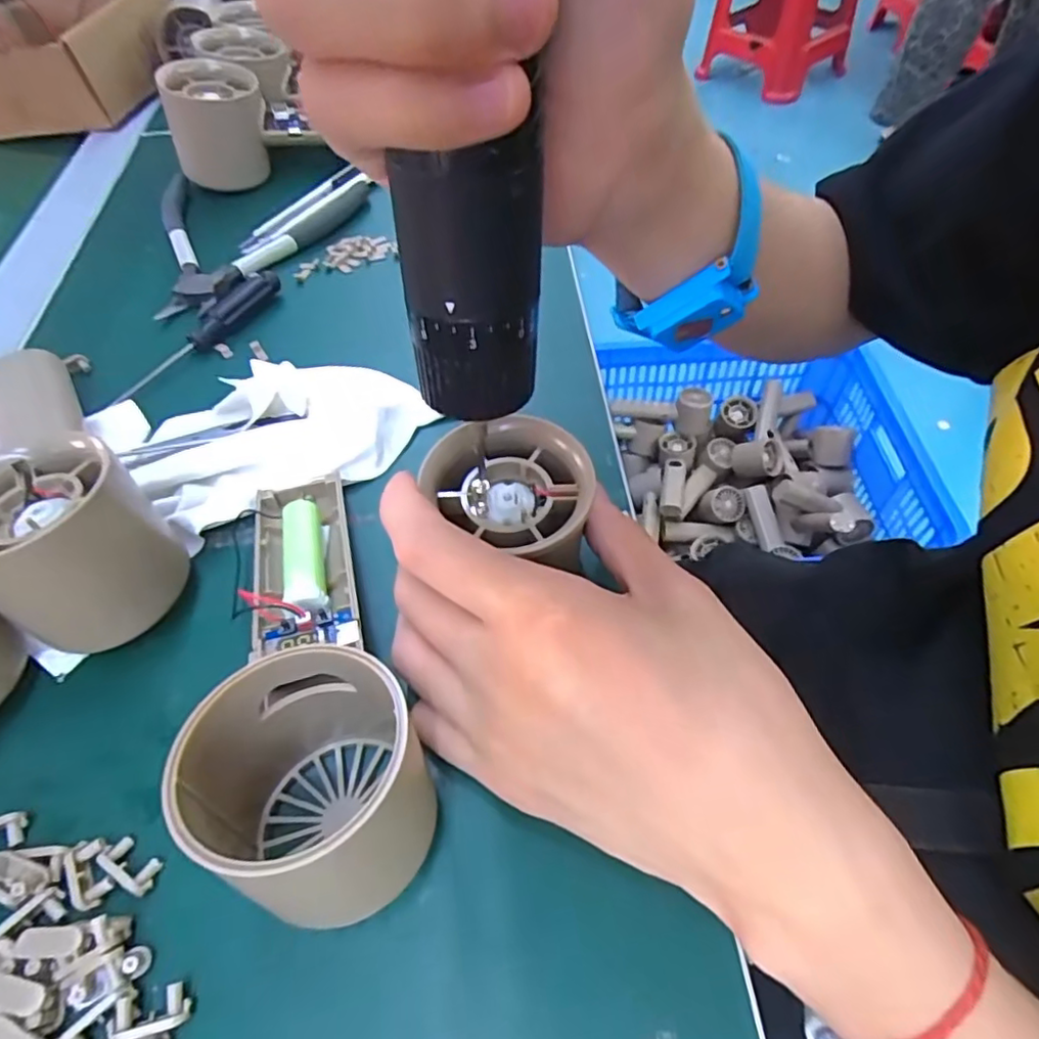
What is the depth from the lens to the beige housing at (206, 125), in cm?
40.4
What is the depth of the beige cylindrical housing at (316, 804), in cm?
17.3
